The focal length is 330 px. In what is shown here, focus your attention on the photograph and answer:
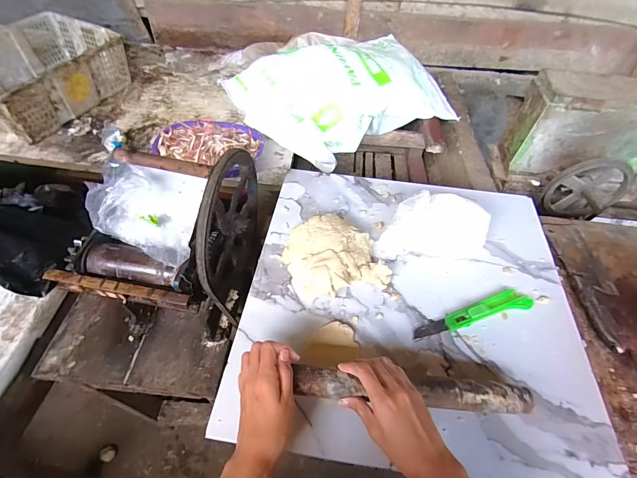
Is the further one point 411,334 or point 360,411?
point 411,334

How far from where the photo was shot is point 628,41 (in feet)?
4.616

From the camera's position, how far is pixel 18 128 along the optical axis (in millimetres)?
951

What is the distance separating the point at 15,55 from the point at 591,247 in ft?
5.620

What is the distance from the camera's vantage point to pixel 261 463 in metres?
0.323

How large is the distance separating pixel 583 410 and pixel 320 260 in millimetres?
390

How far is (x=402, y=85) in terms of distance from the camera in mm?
1028

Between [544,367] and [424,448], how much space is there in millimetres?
248

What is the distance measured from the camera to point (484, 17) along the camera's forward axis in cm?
135.8

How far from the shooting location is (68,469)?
1.005 meters

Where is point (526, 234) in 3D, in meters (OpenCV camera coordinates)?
(0.375, -0.009, 0.602)

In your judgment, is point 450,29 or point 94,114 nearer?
point 94,114

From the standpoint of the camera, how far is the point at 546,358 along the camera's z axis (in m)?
0.465

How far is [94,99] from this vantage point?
1121 mm

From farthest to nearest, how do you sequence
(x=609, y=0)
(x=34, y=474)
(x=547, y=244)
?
(x=609, y=0) > (x=34, y=474) > (x=547, y=244)

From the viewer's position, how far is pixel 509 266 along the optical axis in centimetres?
56.1

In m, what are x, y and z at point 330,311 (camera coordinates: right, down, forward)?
(0.018, 0.109, 0.503)

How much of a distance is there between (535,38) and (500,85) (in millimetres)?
204

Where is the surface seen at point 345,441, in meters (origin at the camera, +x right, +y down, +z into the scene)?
(0.033, 0.242, 0.401)

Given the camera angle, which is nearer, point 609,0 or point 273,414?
point 273,414

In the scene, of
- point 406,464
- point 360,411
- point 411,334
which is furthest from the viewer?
point 411,334

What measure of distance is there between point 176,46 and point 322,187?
119.4cm

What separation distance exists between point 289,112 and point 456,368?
86.8cm
